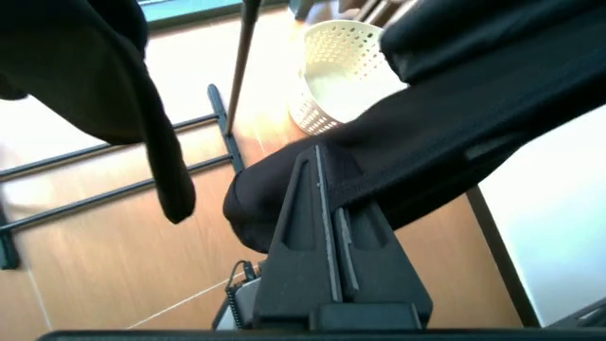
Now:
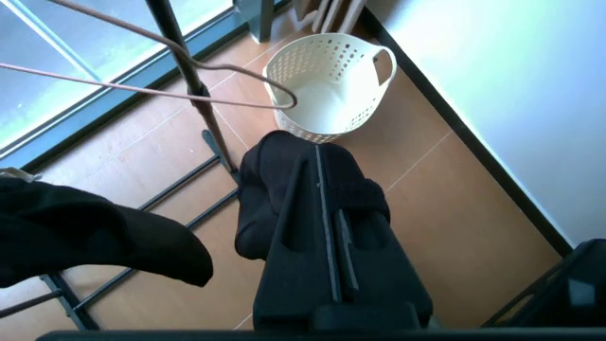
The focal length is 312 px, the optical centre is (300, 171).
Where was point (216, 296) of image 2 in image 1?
[167, 262]
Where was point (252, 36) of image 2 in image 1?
[289, 10]
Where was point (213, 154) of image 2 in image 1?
[212, 112]
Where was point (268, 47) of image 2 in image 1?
[302, 28]
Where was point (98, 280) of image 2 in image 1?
[39, 206]
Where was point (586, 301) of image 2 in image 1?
out of view
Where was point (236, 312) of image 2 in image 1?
[183, 285]
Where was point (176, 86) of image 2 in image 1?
[196, 32]
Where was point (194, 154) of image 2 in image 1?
[192, 106]
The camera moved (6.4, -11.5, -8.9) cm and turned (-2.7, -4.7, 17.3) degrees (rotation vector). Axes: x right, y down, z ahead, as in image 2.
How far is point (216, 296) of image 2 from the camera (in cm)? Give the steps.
In image 1: (167, 262)
Lens distortion: small
Corrected for the turn = (167, 262) rotated by (2.7, 4.7, -17.3) degrees = (227, 274)
Disparity in y = 274 − 296 = -22 px
Pixels from centre = 274 − 171 = 103 px
Depth = (focal length × move down − pixels from centre × move ahead) / disparity = (312 × (-11.5) − 103 × (-8.9)) / (-22) = (-3588 − (-916.7)) / (-22) = -2671.3 / (-22) = 121.4 cm
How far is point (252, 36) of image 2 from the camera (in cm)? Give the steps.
In image 1: (289, 10)
Lens distortion: small
Corrected for the turn = (289, 10) rotated by (2.7, 4.7, -17.3) degrees = (264, -1)
Disparity in y = -1 − 36 = -37 px
Pixels from centre = -1 − 171 = -172 px
Depth = (focal length × move down − pixels from centre × move ahead) / disparity = (312 × (-11.5) − (-172) × (-8.9)) / (-37) = (-3588 − 1530.8) / (-37) = -5118.8 / (-37) = 138.3 cm
